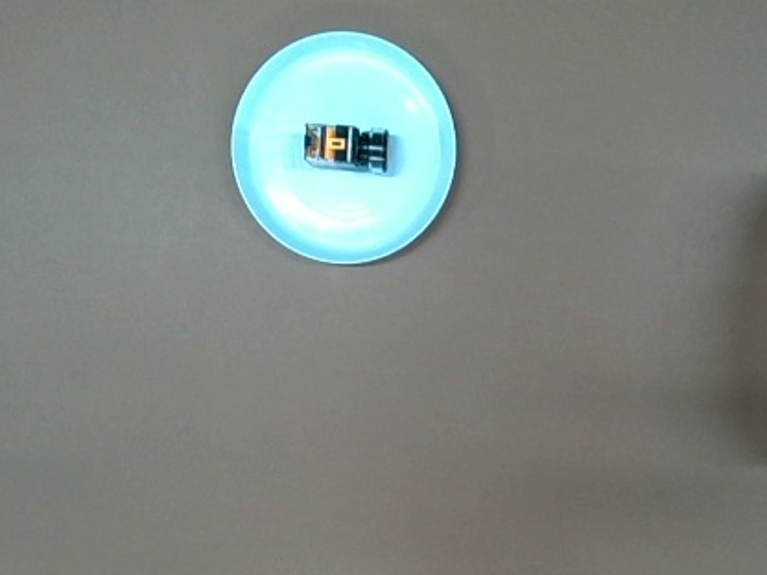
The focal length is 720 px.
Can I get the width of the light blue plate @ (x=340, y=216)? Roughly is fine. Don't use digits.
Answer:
one hundred eighty-five millimetres
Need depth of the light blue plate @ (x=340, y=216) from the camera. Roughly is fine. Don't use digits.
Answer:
six hundred seven millimetres
